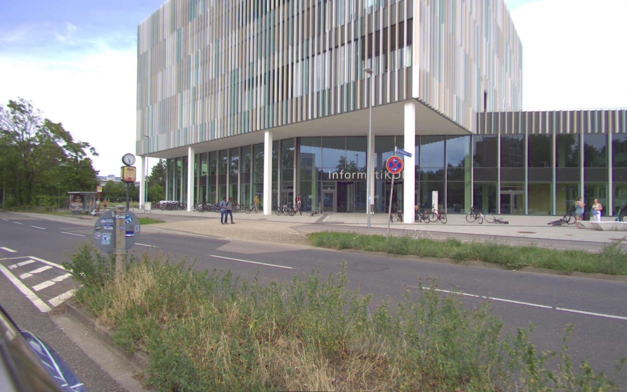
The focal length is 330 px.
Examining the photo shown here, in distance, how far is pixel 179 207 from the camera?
43598 millimetres

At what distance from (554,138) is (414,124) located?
18.7 meters

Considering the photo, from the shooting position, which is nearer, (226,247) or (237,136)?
(226,247)

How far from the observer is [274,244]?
12.8 m

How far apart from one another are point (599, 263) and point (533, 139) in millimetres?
29291

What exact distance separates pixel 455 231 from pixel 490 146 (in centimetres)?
2060

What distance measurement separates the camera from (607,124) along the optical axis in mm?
31052

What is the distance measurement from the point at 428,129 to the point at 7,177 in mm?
61150

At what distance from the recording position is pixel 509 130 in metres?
32.1

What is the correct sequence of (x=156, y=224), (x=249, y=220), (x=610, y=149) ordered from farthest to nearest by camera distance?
(x=610, y=149), (x=249, y=220), (x=156, y=224)

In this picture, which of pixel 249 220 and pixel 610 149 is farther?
pixel 610 149

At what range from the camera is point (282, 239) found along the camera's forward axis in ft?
45.1

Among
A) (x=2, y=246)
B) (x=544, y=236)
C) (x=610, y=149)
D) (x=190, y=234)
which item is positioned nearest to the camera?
(x=2, y=246)

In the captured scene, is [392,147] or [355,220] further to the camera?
[392,147]

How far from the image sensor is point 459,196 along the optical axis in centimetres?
5073

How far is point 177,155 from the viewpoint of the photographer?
158 ft

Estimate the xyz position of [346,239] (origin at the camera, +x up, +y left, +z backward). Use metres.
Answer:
(-1.48, -1.30, -11.13)

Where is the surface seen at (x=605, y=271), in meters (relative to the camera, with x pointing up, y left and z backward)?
(-1.65, -6.53, -7.17)

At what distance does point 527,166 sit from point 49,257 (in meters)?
36.5

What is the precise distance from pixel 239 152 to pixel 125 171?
53.0 ft

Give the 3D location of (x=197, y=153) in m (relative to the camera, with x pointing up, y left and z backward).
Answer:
(5.71, 15.60, -45.60)

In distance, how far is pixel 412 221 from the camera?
863 inches

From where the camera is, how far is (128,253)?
9.46m
